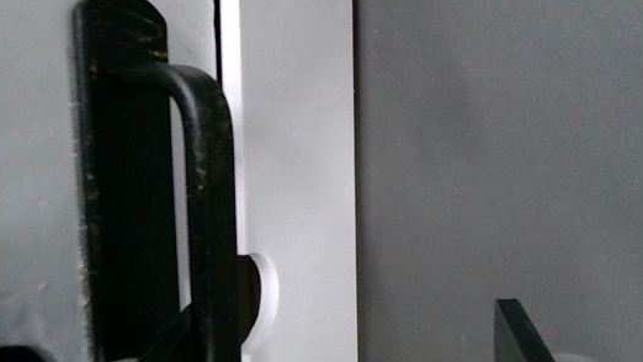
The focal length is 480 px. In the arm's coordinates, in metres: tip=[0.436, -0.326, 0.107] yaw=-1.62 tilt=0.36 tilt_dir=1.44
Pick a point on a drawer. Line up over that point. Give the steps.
Drawer: pixel (62, 97)
Where the gripper would land: (440, 249)
Gap right in the image ≈ -0.053 m
Gap up in the image ≈ 0.079 m
Image right, in the arm's axes = (cos(yaw), sin(yaw)) = (cos(-1.62), sin(-1.62)) = (-0.049, -0.999)
Image up, in the arm's axes = (-sin(yaw), cos(yaw)) = (0.999, -0.049)
Move = gap right × image right + gap up × image up = -0.053 × (-0.049, -0.999) + 0.079 × (0.999, -0.049) = (0.082, 0.049) m
Goal = tip + move = (0.436, -0.326) + (0.082, 0.049) = (0.518, -0.277) m
Length of the move = √(0.082² + 0.049²) = 0.096 m
Lined up before moving (within 0.02 m)? 0.096 ≥ 0.02, so no
